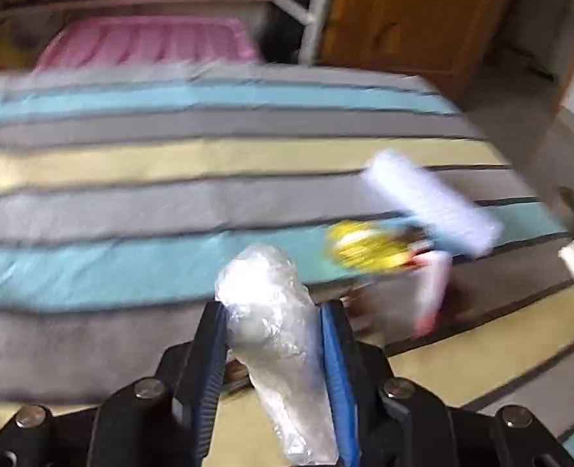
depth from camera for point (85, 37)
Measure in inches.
Roughly 33.5 inches.
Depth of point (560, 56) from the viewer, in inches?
That's 104.7 inches.
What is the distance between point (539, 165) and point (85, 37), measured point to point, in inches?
The distance is about 73.6 inches.
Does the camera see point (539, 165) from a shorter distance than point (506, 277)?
no
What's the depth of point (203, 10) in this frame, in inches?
Roughly 43.5 inches from the viewpoint.
